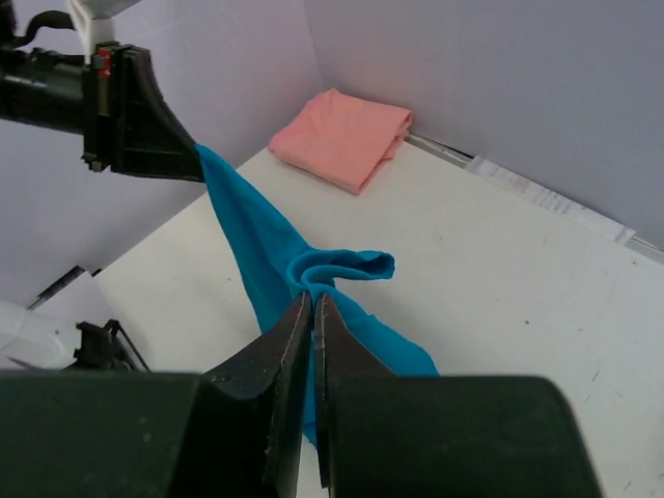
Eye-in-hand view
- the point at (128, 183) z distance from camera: 87 cm
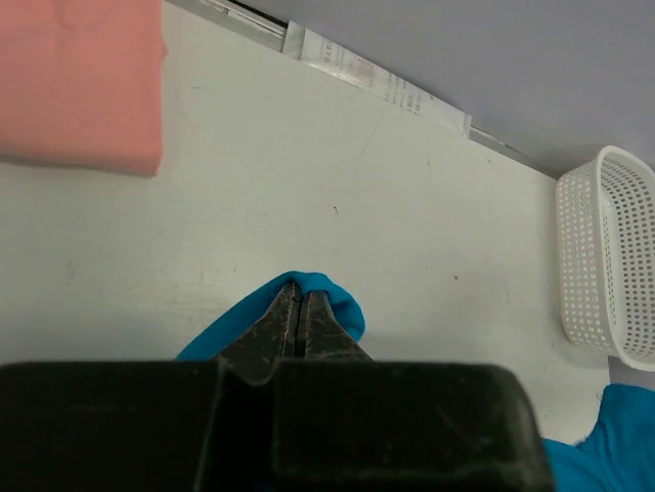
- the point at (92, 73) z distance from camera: 33 cm
